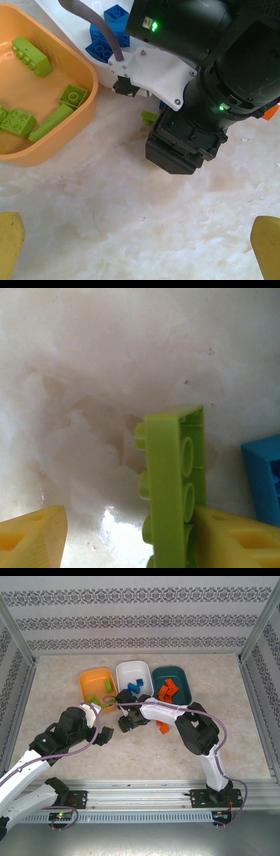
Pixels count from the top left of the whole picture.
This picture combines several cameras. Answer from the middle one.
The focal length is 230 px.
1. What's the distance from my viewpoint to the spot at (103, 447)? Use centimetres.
9.3
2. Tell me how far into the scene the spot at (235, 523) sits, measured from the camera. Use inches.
3.0
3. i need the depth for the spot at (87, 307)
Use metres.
0.084
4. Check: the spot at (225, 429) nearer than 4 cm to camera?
No
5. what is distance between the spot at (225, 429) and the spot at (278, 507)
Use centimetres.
3.2
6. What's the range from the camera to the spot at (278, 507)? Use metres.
0.072
